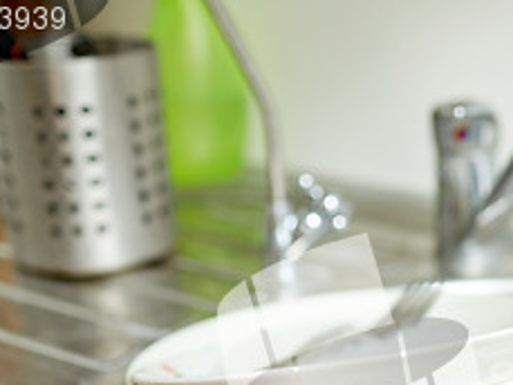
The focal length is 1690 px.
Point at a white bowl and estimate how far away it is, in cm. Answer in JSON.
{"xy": [299, 321], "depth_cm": 76.3}
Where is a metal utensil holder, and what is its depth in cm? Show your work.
Pixel: (81, 157)
Edge pixels: (68, 45), (97, 274)
Span in pixels = sqrt((97 - 68)^2 + (274 - 45)^2) = 231 px
True span: about 12.3 cm
Distance from the camera = focal length * true span / span in pixels = 1690 * 12.3 / 231 = 90.0 cm
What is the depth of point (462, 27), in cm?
96.4
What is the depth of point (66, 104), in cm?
87.8
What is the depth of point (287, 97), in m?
1.071
